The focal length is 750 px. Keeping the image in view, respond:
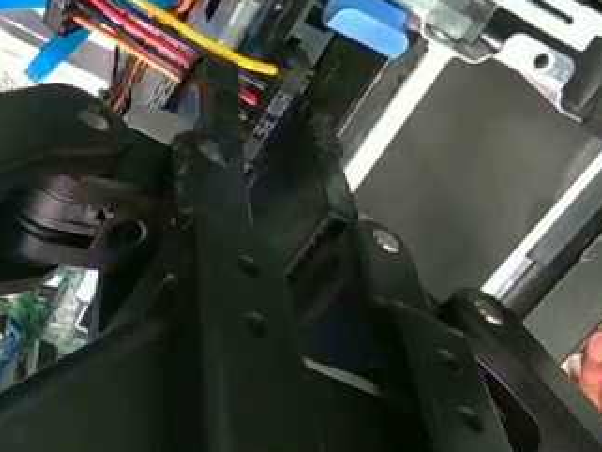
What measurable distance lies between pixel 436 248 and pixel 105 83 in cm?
16.3

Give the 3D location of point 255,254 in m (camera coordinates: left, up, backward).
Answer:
(0.006, -0.004, -0.098)

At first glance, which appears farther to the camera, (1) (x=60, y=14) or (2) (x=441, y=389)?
(1) (x=60, y=14)

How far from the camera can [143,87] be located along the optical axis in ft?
0.701

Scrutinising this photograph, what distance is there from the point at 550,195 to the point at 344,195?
0.059 m

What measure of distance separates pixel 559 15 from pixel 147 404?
0.350ft

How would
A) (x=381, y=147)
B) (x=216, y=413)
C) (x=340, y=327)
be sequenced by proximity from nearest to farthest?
(x=216, y=413)
(x=340, y=327)
(x=381, y=147)

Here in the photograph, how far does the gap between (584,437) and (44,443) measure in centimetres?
7.4

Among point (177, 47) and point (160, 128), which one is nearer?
point (160, 128)

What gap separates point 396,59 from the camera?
0.520 feet

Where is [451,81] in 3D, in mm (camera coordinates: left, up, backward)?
(-51, 50, -262)

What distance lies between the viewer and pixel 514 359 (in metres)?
0.119

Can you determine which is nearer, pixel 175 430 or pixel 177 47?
pixel 175 430

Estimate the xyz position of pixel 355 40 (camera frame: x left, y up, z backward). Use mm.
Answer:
(-11, 38, -153)

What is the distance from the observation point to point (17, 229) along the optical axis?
10.3 cm

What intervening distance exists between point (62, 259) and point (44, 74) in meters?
0.148

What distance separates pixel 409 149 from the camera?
0.891ft

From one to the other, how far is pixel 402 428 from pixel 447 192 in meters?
0.150

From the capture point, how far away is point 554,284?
0.173 metres

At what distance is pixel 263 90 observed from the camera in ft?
0.511

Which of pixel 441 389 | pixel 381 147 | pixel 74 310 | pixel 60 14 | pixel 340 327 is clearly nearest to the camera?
pixel 441 389

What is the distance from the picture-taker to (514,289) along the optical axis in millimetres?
178

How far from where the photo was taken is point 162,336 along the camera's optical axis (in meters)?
0.087
